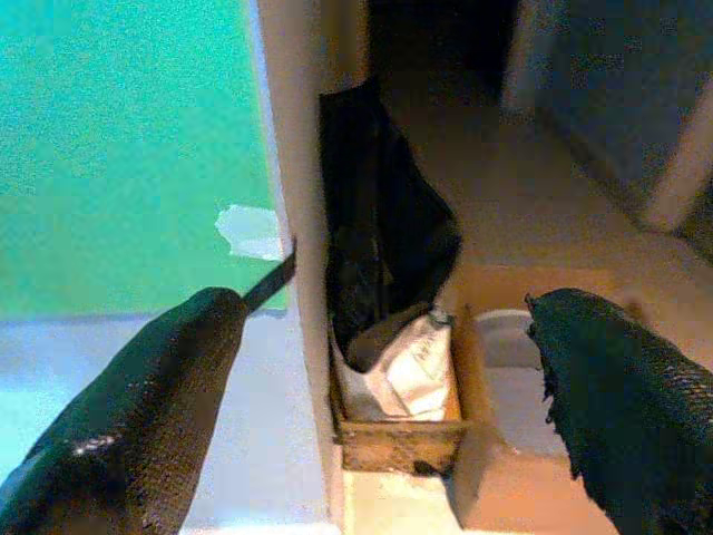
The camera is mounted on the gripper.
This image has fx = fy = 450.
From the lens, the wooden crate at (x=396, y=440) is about seventy-five centimetres away.
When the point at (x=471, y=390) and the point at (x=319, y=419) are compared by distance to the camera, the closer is the point at (x=319, y=419).
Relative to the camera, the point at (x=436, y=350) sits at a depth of seventy-four centimetres.
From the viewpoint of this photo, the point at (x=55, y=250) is thirty-three centimetres away.
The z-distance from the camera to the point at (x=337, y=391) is seventy-one centimetres.
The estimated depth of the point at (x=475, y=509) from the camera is seventy centimetres.
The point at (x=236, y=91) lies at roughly twenty-six centimetres from the camera.
